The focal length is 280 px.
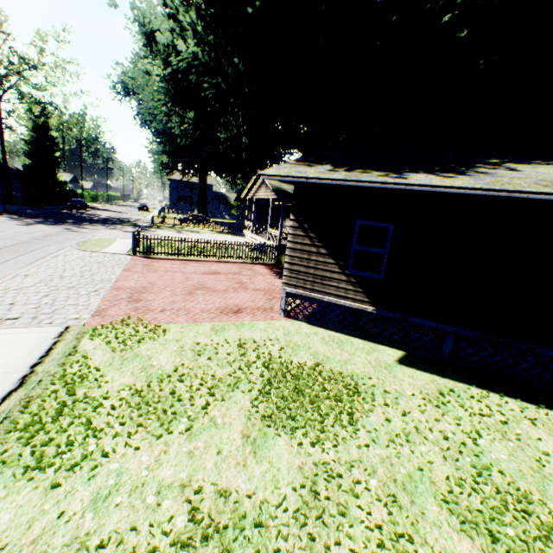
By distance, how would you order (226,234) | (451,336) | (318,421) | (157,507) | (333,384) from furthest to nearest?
(226,234) → (451,336) → (333,384) → (318,421) → (157,507)

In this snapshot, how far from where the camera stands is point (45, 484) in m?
3.34

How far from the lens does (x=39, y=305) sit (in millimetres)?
8039

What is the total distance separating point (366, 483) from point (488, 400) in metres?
4.20

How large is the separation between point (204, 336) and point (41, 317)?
171 inches

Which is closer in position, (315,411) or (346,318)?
(315,411)

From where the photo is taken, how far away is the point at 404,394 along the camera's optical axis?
603 cm

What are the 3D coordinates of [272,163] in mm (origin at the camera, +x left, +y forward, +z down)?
(703, 49969, -20378)

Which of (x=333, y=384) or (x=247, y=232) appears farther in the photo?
(x=247, y=232)

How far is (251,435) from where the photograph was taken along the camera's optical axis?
4.46 metres

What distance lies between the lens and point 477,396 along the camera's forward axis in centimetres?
620

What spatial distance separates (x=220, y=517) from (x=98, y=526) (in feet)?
4.25

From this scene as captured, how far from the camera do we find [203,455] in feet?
13.1

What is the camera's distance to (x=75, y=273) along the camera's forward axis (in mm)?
11406

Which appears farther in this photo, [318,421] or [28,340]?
[28,340]

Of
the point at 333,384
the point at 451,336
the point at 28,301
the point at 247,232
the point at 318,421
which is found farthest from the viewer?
the point at 247,232

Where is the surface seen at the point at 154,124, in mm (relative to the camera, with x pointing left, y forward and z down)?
(7842, 17734, -9726)

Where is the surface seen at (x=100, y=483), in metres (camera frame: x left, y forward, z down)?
(2.18, 3.43, 2.57)

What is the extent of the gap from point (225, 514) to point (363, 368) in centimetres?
458

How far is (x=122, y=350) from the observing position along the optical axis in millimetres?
6340

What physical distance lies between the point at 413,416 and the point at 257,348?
12.2 feet

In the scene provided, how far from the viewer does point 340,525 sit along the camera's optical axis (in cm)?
330

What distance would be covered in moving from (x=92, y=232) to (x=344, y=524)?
86.9ft
